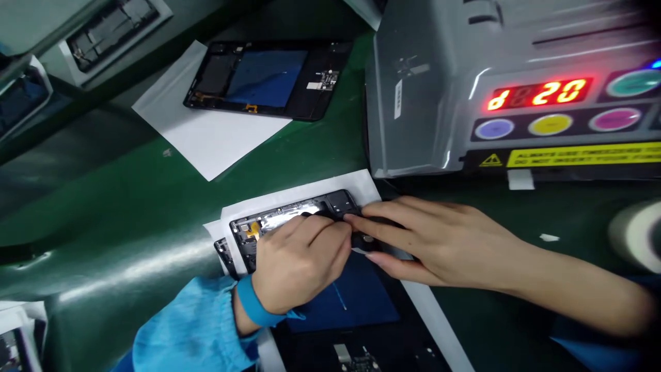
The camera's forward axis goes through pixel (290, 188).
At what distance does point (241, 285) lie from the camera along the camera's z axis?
17.2 cm

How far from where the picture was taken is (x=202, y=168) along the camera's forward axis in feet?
0.82

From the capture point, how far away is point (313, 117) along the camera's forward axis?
22.4 cm

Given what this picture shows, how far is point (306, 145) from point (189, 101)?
23.0 centimetres

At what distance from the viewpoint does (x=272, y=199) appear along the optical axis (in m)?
0.21

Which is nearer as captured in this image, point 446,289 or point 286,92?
point 446,289

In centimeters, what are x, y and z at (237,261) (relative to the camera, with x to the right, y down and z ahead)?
(-6.8, 12.5, 21.5)

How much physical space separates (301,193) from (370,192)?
78 mm

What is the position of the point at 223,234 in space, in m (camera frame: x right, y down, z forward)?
(-0.090, 0.082, 0.226)

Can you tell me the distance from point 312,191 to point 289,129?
0.12 meters

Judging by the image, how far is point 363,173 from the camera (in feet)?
0.61

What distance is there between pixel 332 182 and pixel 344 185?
1.5 cm

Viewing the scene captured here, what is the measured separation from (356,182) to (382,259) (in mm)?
101

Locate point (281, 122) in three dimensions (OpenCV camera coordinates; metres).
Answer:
(-0.012, -0.124, 0.235)

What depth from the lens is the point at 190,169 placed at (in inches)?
10.45

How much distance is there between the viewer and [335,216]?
0.19 metres

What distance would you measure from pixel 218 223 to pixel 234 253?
5.5 centimetres

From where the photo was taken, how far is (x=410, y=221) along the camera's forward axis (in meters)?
0.14

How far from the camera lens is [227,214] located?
227 millimetres
